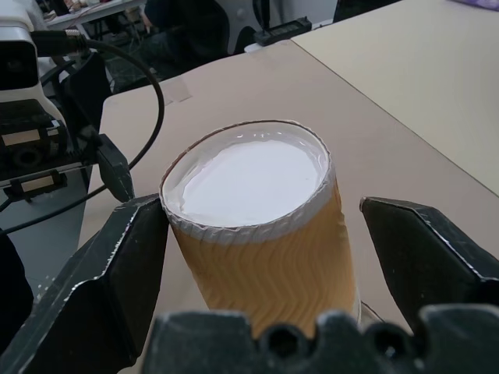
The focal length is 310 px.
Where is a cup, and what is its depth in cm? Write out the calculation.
Pixel: (250, 196)
Edges: (181, 248), (343, 216)
Apparent size = sqrt((343 - 181)^2 + (248 - 216)^2) = 165 px
Physical size ≈ 5.0 cm
Distance = focal length * physical size / apparent size = 310 * 5.0 / 165 = 9.4 cm
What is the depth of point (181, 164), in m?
0.113
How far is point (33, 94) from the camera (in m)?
0.193
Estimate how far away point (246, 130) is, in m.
0.120
